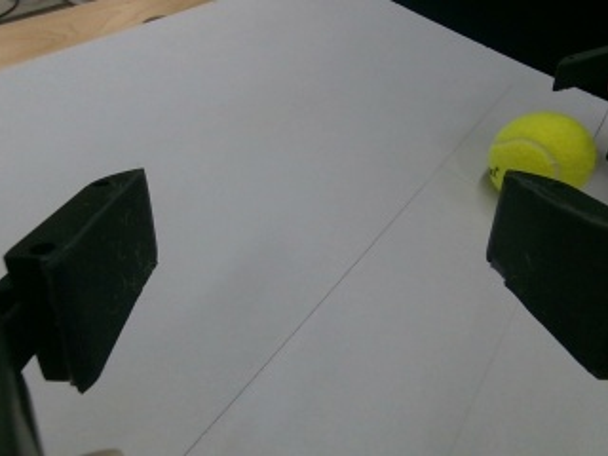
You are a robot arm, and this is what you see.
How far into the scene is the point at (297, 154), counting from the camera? Its depth is about 305 millimeters.
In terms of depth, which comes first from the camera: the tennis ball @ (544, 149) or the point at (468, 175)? The tennis ball @ (544, 149) is closer.
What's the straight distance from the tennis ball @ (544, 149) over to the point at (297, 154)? approx 167 millimeters
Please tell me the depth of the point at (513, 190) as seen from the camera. Roughly 82 millimeters from the viewpoint.
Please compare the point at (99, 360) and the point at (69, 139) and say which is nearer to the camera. The point at (99, 360), I think.
